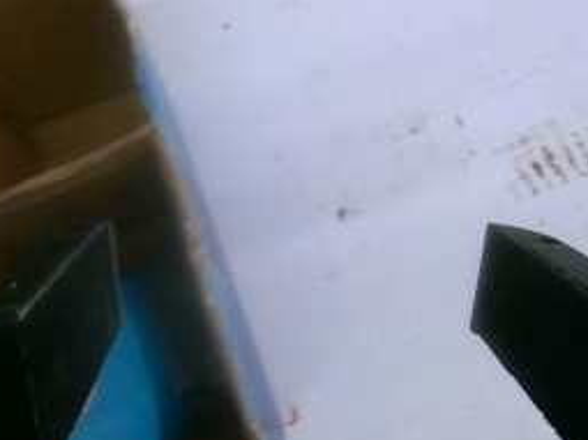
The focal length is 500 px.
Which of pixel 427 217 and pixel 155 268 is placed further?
pixel 427 217

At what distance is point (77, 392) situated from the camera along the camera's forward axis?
0.08m

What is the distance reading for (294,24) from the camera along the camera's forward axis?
1.165 ft

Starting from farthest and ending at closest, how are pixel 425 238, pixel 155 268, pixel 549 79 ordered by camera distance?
pixel 549 79 > pixel 425 238 > pixel 155 268

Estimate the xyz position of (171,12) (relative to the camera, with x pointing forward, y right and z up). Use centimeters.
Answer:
(35.1, -8.7, 14.7)

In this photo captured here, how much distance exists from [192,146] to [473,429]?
0.26 m

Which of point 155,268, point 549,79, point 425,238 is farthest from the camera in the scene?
point 549,79

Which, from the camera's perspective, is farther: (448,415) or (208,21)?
(208,21)

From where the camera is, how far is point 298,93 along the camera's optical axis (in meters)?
0.35

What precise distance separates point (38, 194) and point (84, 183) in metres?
0.02

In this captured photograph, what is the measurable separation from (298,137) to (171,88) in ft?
0.31

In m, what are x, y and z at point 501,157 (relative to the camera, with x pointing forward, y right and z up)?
(0.350, 0.138, 0.041)

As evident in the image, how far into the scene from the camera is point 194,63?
34.7 cm

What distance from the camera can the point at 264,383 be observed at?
12.52 inches

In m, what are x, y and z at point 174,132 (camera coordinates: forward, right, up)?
(0.338, -0.083, 0.060)

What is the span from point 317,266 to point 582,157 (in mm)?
193

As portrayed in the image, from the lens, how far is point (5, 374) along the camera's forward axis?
0.213ft

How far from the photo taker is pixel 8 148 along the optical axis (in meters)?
0.28

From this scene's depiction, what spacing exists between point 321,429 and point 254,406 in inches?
1.77

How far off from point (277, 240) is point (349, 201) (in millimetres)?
54

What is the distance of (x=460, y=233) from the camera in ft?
1.12

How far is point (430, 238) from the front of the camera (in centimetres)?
33.9

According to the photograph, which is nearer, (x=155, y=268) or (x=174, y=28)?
(x=155, y=268)
